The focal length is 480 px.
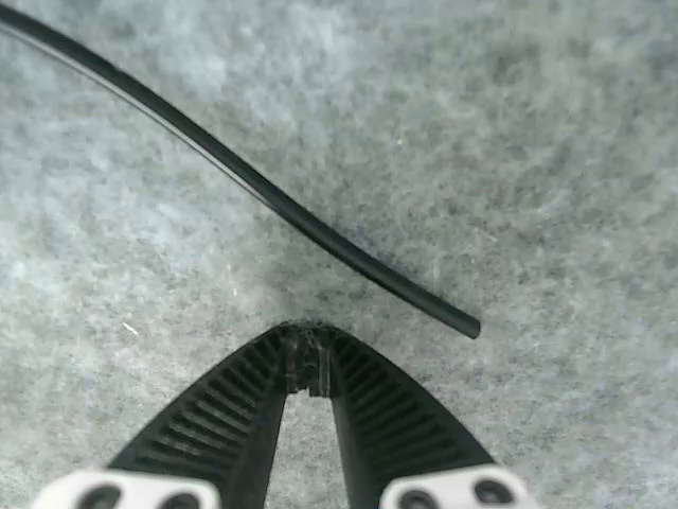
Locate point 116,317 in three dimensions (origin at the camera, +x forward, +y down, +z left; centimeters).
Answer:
(14.7, 2.1, 6.6)

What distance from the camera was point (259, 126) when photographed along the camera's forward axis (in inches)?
4.65

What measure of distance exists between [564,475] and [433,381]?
2.33 inches

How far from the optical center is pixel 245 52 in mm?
110

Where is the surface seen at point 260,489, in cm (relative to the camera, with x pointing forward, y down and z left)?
(9.2, 4.5, 1.4)

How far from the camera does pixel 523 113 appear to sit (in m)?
0.115

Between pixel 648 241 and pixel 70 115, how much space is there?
15.2cm

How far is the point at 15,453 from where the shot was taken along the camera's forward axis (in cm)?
17.4

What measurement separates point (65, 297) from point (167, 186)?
5.0cm

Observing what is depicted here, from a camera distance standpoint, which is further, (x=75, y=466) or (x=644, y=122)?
(x=75, y=466)

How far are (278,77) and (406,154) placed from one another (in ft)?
0.119

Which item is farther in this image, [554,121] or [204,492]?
[554,121]

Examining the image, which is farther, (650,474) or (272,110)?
(650,474)

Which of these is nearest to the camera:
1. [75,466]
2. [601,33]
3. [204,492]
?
[204,492]

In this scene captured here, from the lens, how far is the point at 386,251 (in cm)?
13.1

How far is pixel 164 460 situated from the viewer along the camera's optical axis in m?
0.082

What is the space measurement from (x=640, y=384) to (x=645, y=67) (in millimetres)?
93

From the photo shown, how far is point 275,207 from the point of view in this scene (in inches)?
4.99

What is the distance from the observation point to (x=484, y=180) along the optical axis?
0.120 meters

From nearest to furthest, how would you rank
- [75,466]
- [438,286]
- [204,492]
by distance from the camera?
[204,492]
[438,286]
[75,466]

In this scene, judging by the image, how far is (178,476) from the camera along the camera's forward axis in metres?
0.079

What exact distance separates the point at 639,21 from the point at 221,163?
10.1cm

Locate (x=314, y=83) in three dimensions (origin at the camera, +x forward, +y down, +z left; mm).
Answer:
(113, -39, 5)
